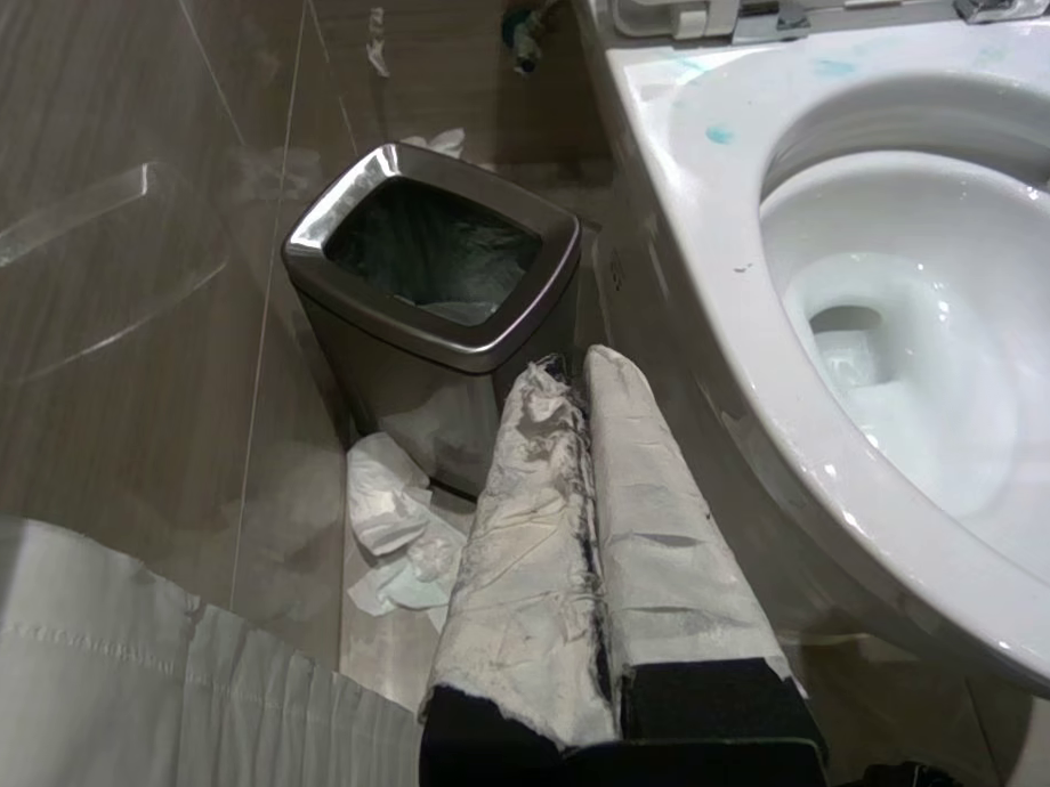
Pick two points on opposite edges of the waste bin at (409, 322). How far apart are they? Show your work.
Physical span ≈ 29.2 cm
Edges: (352, 413), (501, 179)
Apparent span = √((501 - 352)² + (413 - 179)²) = 277 px
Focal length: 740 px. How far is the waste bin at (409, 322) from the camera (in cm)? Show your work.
Distance from the camera = focal length · physical span / apparent span = 740 · 29.2 / 277 = 78.0 cm
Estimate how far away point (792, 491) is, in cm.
39.4
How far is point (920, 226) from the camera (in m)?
0.589
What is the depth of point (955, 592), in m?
0.342
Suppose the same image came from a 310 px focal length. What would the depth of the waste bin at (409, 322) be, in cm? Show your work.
Distance from the camera = focal length · physical span / apparent span = 310 · 29.2 / 277 = 32.7 cm
